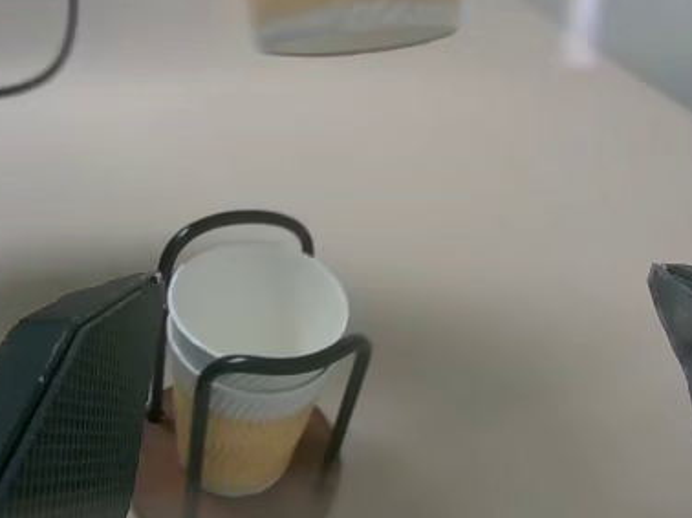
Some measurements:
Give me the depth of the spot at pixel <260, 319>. 29.7cm
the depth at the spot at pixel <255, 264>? 30.2cm
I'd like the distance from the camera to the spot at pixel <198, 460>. 30.2cm
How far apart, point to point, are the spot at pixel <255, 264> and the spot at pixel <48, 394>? 23.5cm
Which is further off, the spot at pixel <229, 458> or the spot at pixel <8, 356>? the spot at pixel <229, 458>
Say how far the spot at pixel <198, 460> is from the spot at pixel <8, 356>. 24.2cm
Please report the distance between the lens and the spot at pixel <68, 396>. 7.1cm
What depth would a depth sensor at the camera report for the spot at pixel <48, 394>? 6.8cm
